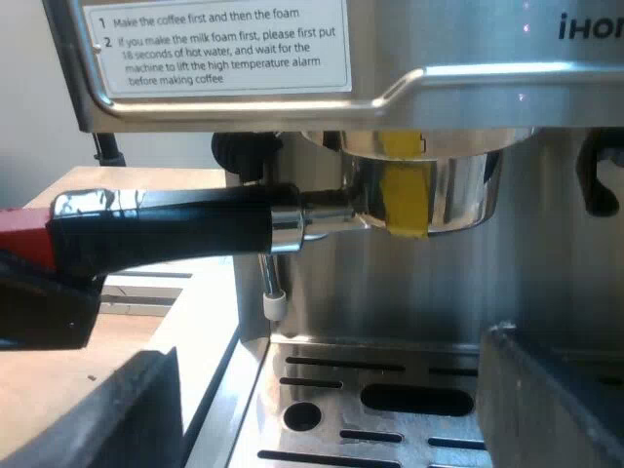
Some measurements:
Input: how far behind the espresso machine near (468, 88), depth-wise, is the handle near (166, 229)?
Output: 5.5 centimetres
Input: Identify the one closer to the camera: point (45, 405) or point (132, 55).
Output: point (132, 55)
Input: Which has the larger distance to the camera, point (343, 46) or point (578, 297)?
Output: point (578, 297)
Input: Looking from the camera, how much further away is point (131, 336) than point (385, 352)?
Output: 12.2 centimetres
